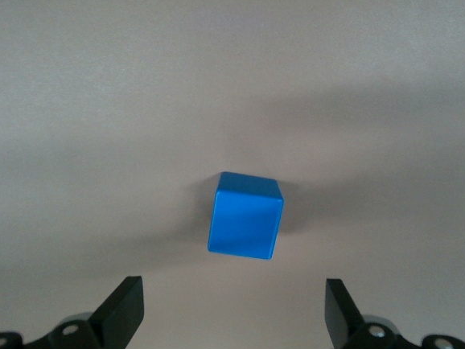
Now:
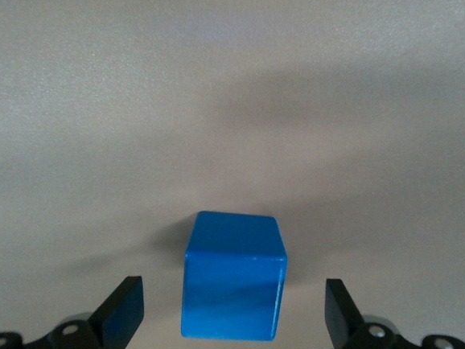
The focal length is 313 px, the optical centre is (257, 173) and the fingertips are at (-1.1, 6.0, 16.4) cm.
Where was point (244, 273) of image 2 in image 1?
[253, 207]
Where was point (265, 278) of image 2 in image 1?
[268, 212]
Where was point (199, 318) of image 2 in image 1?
[221, 237]
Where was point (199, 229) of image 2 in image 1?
[223, 180]
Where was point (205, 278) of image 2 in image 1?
[227, 209]
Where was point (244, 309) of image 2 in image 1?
[252, 234]
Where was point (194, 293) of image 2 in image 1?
[219, 219]
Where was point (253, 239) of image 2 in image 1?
[260, 188]
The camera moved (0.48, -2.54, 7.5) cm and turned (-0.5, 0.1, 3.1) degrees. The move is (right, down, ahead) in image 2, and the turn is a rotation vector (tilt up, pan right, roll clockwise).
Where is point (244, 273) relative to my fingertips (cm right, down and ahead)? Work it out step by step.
Same point in image 1: (253, 207)
Lens distortion: small
With the camera's turn undone = (253, 207) rotated by (0.5, -0.1, -3.1) degrees = (254, 204)
Shift in y = 204 - 273 = -69 px
Pixels from centre = 204 - 173 = 31 px
Depth = (focal length × move down - pixels from centre × move ahead) / shift = (313 × (-2.54) - 31 × 7.5) / (-69) = (-795.02 - 232.5) / (-69) = -1027.52 / (-69) = 14.9 cm
Right of the camera = (x - centre x) × depth / focal length = (244 - 257) × 14.9 / 313 = -0.6 cm
Down from the camera = (y - centre y) × depth / focal length = (273 - 173) × 14.9 / 313 = 4.8 cm
Offset = (right, down, depth) - fingertips = (-0.6, 4.8, 14.9) - (-1.1, 6.0, 16.4) = (0.5, -1.2, -1.5) cm
Between the fingers? maybe
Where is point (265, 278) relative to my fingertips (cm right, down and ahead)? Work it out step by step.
Same point in image 1: (268, 212)
Lens distortion: small
With the camera's turn undone = (268, 212) rotated by (0.5, -0.1, -3.1) degrees = (269, 209)
Shift in y = 209 - 278 = -69 px
Pixels from centre = 209 - 173 = 36 px
Depth = (focal length × move down - pixels from centre × move ahead) / shift = (313 × (-2.54) - 36 × 7.5) / (-69) = (-795.02 - 270) / (-69) = -1065.02 / (-69) = 15.4 cm
Right of the camera = (x - centre x) × depth / focal length = (265 - 257) × 15.4 / 313 = 0.4 cm
Down from the camera = (y - centre y) × depth / focal length = (278 - 173) × 15.4 / 313 = 5.2 cm
Offset = (right, down, depth) - fingertips = (0.4, 5.2, 15.4) - (-1.1, 6.0, 16.4) = (1.5, -0.8, -1.0) cm
Between the fingers? yes
